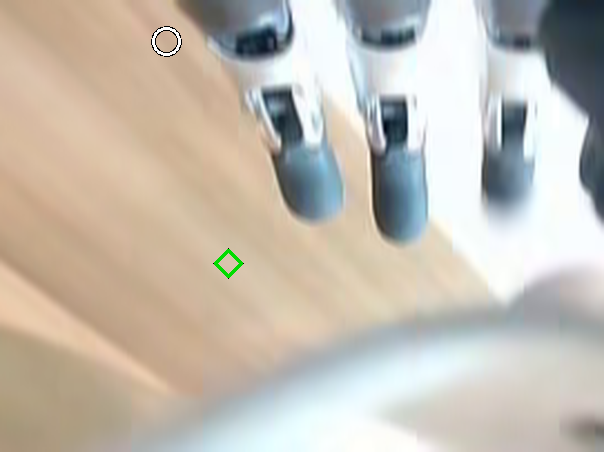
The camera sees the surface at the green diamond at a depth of 5 in.
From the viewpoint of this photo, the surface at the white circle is 5 in away.
